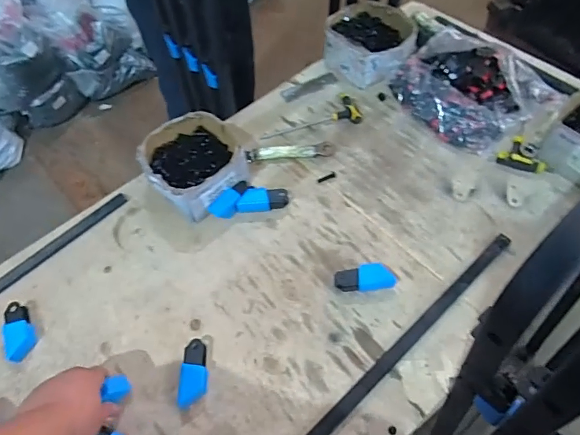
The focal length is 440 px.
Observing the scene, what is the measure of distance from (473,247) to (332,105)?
1.353 ft

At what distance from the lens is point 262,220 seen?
76.0 cm

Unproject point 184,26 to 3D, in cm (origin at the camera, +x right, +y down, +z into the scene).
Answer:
(-19.6, -35.5, 81.7)

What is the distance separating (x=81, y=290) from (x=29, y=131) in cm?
194.7

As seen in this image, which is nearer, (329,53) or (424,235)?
(424,235)

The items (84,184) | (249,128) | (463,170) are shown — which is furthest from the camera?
(84,184)

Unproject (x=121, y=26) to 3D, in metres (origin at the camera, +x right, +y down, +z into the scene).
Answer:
(-0.920, -1.042, 2.403)

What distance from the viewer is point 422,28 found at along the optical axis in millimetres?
1026

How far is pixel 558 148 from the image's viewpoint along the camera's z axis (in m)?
0.754

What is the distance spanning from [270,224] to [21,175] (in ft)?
5.929

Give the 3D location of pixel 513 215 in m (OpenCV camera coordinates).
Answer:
(0.373, -0.003, 0.733)

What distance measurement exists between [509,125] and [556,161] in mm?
116

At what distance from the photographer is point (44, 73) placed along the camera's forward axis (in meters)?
2.066

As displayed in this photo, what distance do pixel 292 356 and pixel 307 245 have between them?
181 millimetres

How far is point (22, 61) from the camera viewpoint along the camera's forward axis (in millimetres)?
1951

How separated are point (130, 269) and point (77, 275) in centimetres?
9.0

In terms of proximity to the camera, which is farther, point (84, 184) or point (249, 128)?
point (84, 184)

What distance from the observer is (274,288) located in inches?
27.09

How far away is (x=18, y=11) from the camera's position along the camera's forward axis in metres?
1.962

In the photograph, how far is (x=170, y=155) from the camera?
32.22 inches

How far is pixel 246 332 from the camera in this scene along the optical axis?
65.0 centimetres

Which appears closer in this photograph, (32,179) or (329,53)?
(329,53)

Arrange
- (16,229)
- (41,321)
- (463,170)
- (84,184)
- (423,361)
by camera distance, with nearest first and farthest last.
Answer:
(423,361) < (41,321) < (463,170) < (84,184) < (16,229)
